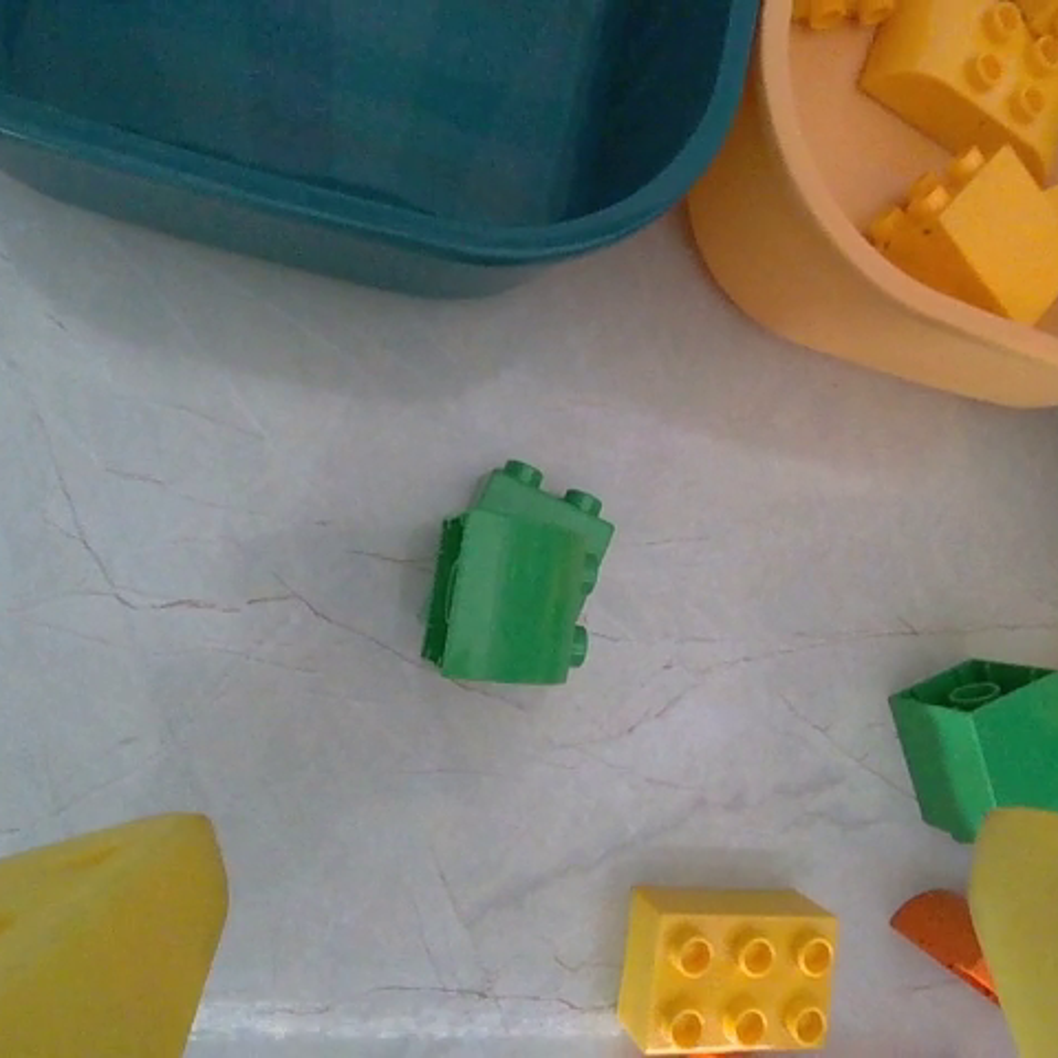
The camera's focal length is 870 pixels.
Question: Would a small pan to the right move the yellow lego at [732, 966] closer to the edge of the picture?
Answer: No

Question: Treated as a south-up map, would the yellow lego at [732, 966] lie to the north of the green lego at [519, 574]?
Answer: Yes

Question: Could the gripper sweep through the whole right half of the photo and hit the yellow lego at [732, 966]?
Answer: Yes

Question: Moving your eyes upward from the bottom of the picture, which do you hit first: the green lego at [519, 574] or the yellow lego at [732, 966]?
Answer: The yellow lego

